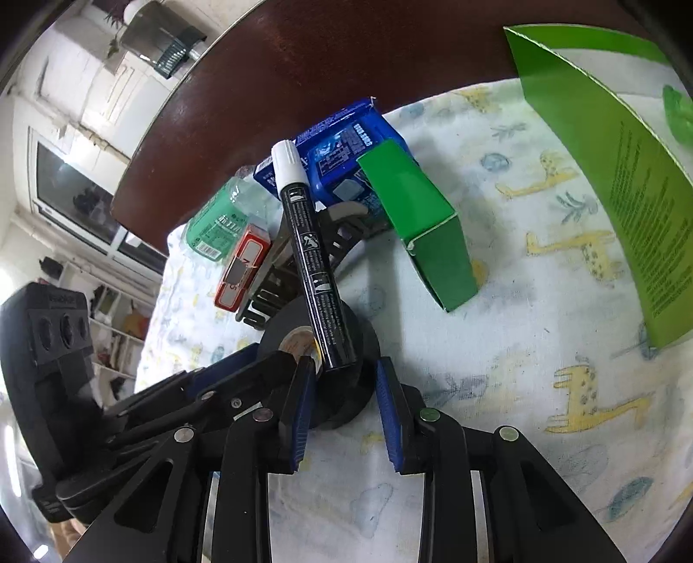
Distance of pixel column 558, row 191 from the lens in m?
0.106 m.
Camera distance of pixel column 179, row 224 in m?
0.363 m.
Pixel column 439, row 109 or pixel column 289, row 155: which one is nearer the camera?
Pixel column 289, row 155.
Along the optical axis, what's the offset from pixel column 422, row 187 to pixel column 345, row 265 in m?
0.089 m.
distance camera pixel column 251, row 186
[m]
0.228 m.
Please compute the straight-line distance between pixel column 345, row 265 and pixel column 439, row 109. [m]
0.154 m.
Pixel column 251, row 186 to pixel column 179, row 224, how far in m?
0.227 m.
Roughly how far is pixel column 558, row 191 from pixel column 289, row 155 in the actual scene in m?
0.159 m.
